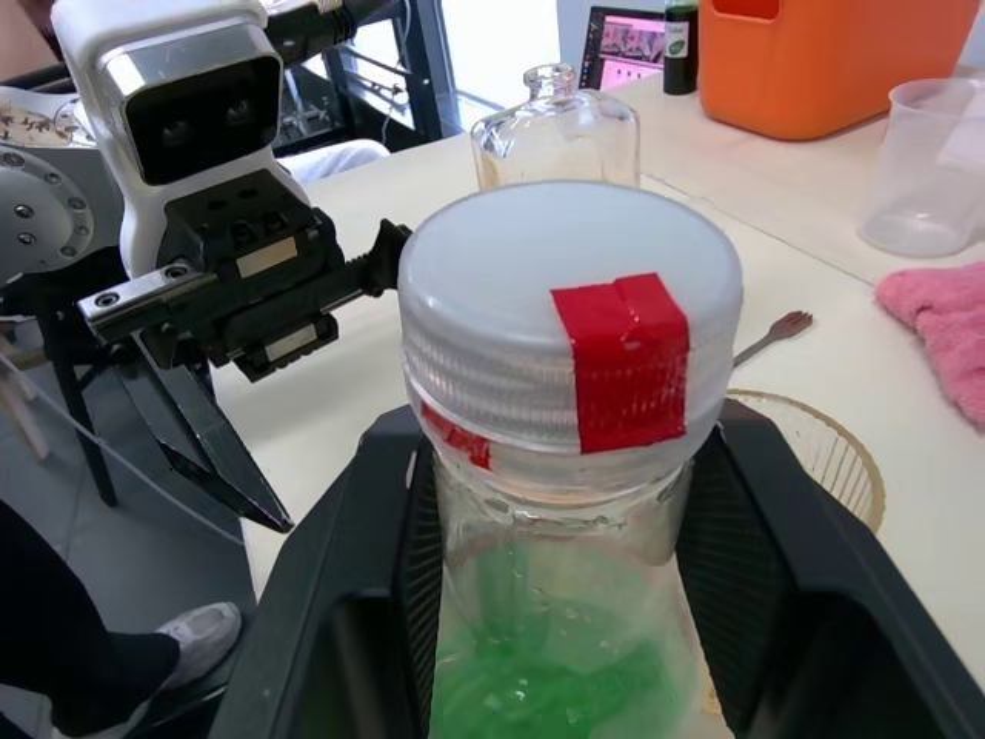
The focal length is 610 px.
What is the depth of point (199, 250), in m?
0.164
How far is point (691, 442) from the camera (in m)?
0.064
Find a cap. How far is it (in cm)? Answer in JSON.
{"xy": [570, 331], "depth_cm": 5.5}
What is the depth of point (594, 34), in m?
1.070
